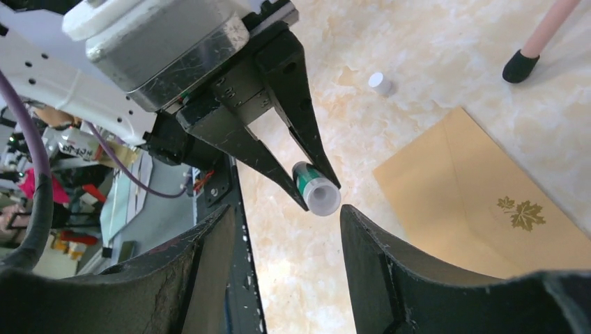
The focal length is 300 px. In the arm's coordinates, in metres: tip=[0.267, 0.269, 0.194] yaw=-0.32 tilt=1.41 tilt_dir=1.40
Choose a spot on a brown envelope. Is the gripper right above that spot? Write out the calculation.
Brown envelope: at (479, 216)
Going straight down, the gripper lands at: (423, 262)
Error right in the picture ≈ 0.054 m
Error up in the picture ≈ 0.031 m
Picture right, in the arm's axes = (cos(yaw), sin(yaw)) = (cos(-0.32), sin(-0.32)) = (0.949, -0.315)
Picture up, in the arm's axes = (-sin(yaw), cos(yaw)) = (0.315, 0.949)
Move = error right × picture right + error up × picture up = 0.054 × (0.949, -0.315) + 0.031 × (0.315, 0.949) = (0.061, 0.012) m
Goal = tip + move = (0.267, 0.269) + (0.061, 0.012) = (0.328, 0.281) m
Distance to move = √(0.061² + 0.012²) = 0.062 m
Lined up (within 0.02 m)? 0.062 ≥ 0.02, so no
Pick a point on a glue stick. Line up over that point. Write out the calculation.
Glue stick: at (318, 191)
Going straight down, the gripper lands at: (423, 262)
Error right in the picture ≈ 0.006 m (measured parallel to the ground, though from here the point appears left of the landing spot)
Error up in the picture ≈ 0.015 m
Picture right, in the arm's axes = (cos(yaw), sin(yaw)) = (cos(-0.32), sin(-0.32)) = (0.949, -0.315)
Picture up, in the arm's axes = (-sin(yaw), cos(yaw)) = (0.315, 0.949)
Move = error right × picture right + error up × picture up = 0.006 × (0.949, -0.315) + 0.015 × (0.315, 0.949) = (0.010, 0.012) m
Goal = tip + move = (0.267, 0.269) + (0.010, 0.012) = (0.277, 0.281) m
Distance to move = √(0.010² + 0.012²) = 0.016 m
Lined up before the move (within 0.02 m)? 0.016 < 0.02, so yes
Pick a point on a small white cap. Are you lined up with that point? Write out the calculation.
Small white cap: at (378, 83)
Going straight down, the gripper lands at: (423, 262)
Error right in the picture ≈ -0.004 m
Error up in the picture ≈ 0.200 m
Picture right, in the arm's axes = (cos(yaw), sin(yaw)) = (cos(-0.32), sin(-0.32)) = (0.949, -0.315)
Picture up, in the arm's axes = (-sin(yaw), cos(yaw)) = (0.315, 0.949)
Move = error right × picture right + error up × picture up = -0.004 × (0.949, -0.315) + 0.200 × (0.315, 0.949) = (0.059, 0.191) m
Goal = tip + move = (0.267, 0.269) + (0.059, 0.191) = (0.326, 0.460) m
Distance to move = √(0.059² + 0.191²) = 0.200 m
Lined up (within 0.02 m)? 0.200 ≥ 0.02, so no
